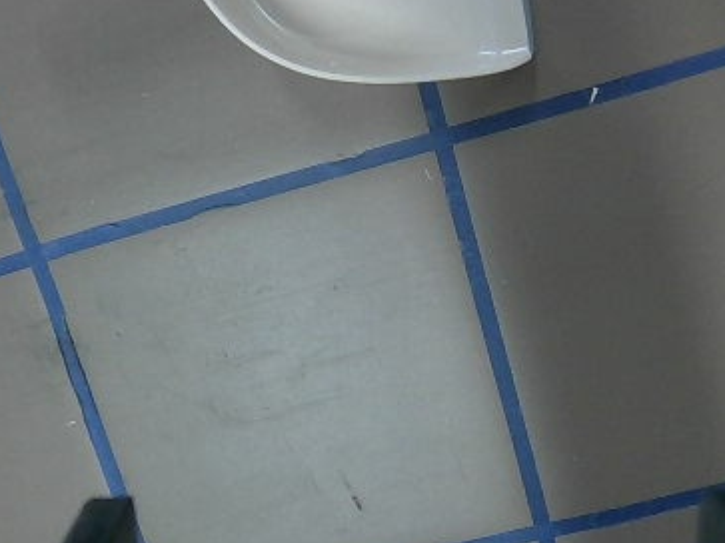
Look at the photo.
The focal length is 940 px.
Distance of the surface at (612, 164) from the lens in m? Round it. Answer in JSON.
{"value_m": 0.50}

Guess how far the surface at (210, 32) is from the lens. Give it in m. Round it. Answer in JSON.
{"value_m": 0.50}

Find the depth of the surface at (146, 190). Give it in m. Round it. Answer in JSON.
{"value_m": 0.52}

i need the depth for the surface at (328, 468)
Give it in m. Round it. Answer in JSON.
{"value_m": 0.55}

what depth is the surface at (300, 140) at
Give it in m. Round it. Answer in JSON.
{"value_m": 0.51}

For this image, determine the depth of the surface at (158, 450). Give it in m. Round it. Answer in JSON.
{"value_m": 0.55}

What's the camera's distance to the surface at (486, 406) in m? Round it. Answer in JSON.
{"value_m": 0.53}

